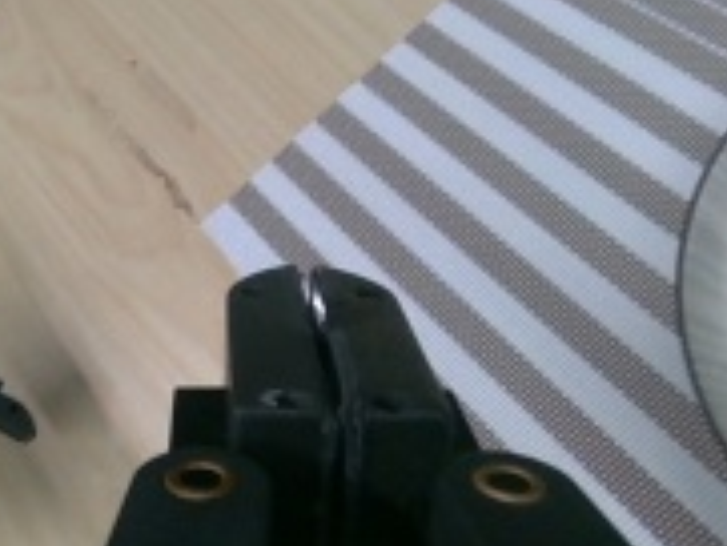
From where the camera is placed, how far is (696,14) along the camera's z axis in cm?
30.9

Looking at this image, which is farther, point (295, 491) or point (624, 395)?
point (624, 395)

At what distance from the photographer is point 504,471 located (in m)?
0.07

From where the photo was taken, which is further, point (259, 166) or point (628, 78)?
point (259, 166)

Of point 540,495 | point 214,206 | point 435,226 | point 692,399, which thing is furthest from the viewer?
point 214,206

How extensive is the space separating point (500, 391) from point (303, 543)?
20.0cm

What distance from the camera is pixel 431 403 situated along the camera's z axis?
0.08 meters

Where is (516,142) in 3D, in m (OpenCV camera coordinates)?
(0.050, -0.044, 0.309)

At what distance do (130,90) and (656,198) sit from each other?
0.22 m

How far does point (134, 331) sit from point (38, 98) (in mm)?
143

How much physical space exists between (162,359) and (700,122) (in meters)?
0.20

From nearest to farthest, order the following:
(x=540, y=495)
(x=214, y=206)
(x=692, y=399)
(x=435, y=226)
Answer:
(x=540, y=495) < (x=692, y=399) < (x=435, y=226) < (x=214, y=206)

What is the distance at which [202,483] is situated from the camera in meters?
0.07

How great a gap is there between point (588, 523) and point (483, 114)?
0.854 feet

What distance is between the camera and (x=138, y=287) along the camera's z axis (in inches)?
13.08

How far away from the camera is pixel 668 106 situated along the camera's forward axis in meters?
0.30

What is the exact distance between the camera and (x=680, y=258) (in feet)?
0.80

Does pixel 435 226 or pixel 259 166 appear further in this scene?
pixel 259 166

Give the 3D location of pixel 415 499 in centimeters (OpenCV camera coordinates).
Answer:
(0.4, 2.0, 7.9)

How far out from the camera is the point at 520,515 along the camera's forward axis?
0.07m

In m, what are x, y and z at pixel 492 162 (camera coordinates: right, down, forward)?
(0.042, -0.038, 0.308)

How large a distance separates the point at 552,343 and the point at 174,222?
0.494ft

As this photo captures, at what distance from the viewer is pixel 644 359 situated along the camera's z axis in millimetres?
267
